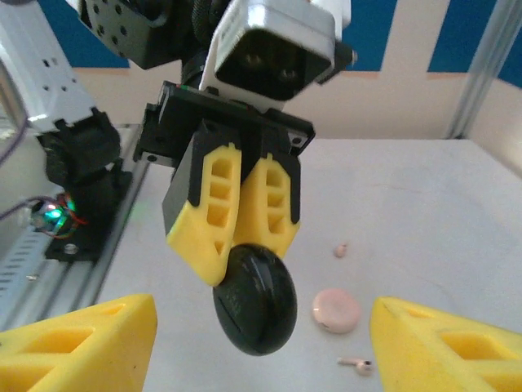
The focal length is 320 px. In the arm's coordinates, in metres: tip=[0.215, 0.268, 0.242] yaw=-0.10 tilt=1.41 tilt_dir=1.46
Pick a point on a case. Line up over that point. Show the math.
Case: at (254, 314)
Going straight down, the gripper lands: below the image
Offset right in the image ≈ -0.001 m
Offset up in the image ≈ 0.018 m
Image right, in the arm's axes = (cos(yaw), sin(yaw)) = (cos(-0.10), sin(-0.10)) = (0.995, -0.100)
Image up, in the arm's axes = (-sin(yaw), cos(yaw)) = (0.100, 0.995)
Move = offset right · image right + offset up · image up = -0.001 · (0.995, -0.100) + 0.018 · (0.100, 0.995) = (0.001, 0.018) m
New position = tip + move = (0.215, 0.268) + (0.001, 0.018) = (0.216, 0.286) m
Length of the move = √(0.001² + 0.018²) = 0.018 m
Lined up before the move (within 0.02 m)? 0.018 < 0.02, so yes
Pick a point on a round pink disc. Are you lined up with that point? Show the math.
Round pink disc: at (337, 311)
Going straight down, the gripper lands: below the image
Offset right in the image ≈ 0.092 m
Offset up in the image ≈ 0.147 m
Image right, in the arm's axes = (cos(yaw), sin(yaw)) = (cos(-0.10), sin(-0.10)) = (0.995, -0.100)
Image up, in the arm's axes = (-sin(yaw), cos(yaw)) = (0.100, 0.995)
Move = offset right · image right + offset up · image up = 0.092 · (0.995, -0.100) + 0.147 · (0.100, 0.995) = (0.106, 0.137) m
New position = tip + move = (0.215, 0.268) + (0.106, 0.137) = (0.321, 0.405) m
Length of the move = √(0.106² + 0.137²) = 0.173 m
Lined up (within 0.02 m)? 0.173 ≥ 0.02, so no
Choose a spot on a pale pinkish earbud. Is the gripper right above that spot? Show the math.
Pale pinkish earbud: at (357, 365)
Going straight down, the gripper lands: below the image
Offset right in the image ≈ 0.105 m
Offset up in the image ≈ 0.097 m
Image right, in the arm's axes = (cos(yaw), sin(yaw)) = (cos(-0.10), sin(-0.10)) = (0.995, -0.100)
Image up, in the arm's axes = (-sin(yaw), cos(yaw)) = (0.100, 0.995)
Move = offset right · image right + offset up · image up = 0.105 · (0.995, -0.100) + 0.097 · (0.100, 0.995) = (0.114, 0.086) m
New position = tip + move = (0.215, 0.268) + (0.114, 0.086) = (0.329, 0.354) m
Length of the move = √(0.114² + 0.086²) = 0.143 m
Lined up (within 0.02 m)? 0.143 ≥ 0.02, so no
